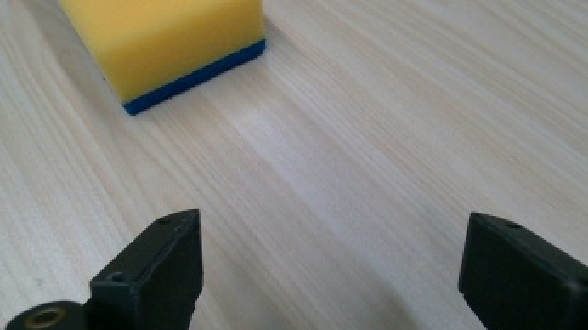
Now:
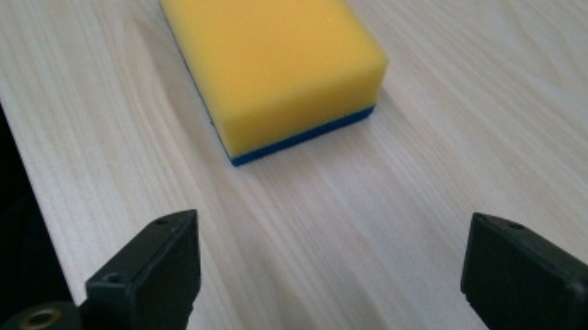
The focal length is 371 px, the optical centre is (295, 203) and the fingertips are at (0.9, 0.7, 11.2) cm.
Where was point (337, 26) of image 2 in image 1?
out of view
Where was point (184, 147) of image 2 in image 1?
[79, 105]
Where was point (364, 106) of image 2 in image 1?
[253, 40]
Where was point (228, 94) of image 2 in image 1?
[98, 24]
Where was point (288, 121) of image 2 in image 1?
[172, 57]
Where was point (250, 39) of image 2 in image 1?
out of view
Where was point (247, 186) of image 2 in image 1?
[149, 136]
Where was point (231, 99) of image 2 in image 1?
[103, 30]
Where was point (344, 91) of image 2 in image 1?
[222, 19]
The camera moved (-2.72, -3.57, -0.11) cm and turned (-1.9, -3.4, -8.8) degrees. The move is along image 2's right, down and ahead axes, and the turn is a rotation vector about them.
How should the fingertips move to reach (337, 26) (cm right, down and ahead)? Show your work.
Match in image 1: out of view, so can't triangulate
Estimated depth ~ 14.7 cm
Right of the camera = (x - centre x) * depth / focal length = (337 - 295) * 14.7 / 371 = 1.7 cm
Down from the camera = (y - centre y) * depth / focal length = (26 - 203) * 14.7 / 371 = -7.0 cm
From the fingertips = (right, down, depth) - fingertips = (1.7, -7.0, 14.7) - (0.9, 0.7, 11.2) = (0.8, -7.7, 3.5) cm
Between the fingers? no
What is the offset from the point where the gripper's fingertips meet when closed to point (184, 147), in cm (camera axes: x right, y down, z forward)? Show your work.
Match in image 1: (79, 105)
Lens distortion: small
Corrected for the turn = (79, 105) rotated by (1.9, 3.4, 8.8) degrees = (123, 65)
Disparity in y = 65 - 147 = -82 px
Pixels from centre = 65 - 203 = -138 px
Depth = (focal length * move down - pixels from centre * move ahead) / disparity = (371 * (-3.57) - (-138) * (-0.11)) / (-82) = (-1324.47 - 15.18) / (-82) = -1339.65 / (-82) = 16.3 cm
Right of the camera = (x - centre x) * depth / focal length = (184 - 295) * 16.3 / 371 = -4.9 cm
Down from the camera = (y - centre y) * depth / focal length = (147 - 203) * 16.3 / 371 = -2.5 cm
From the fingertips = (right, down, depth) - fingertips = (-4.9, -2.5, 16.3) - (0.9, 0.7, 11.2) = (-5.8, -3.2, 5.1) cm
Between the fingers? no
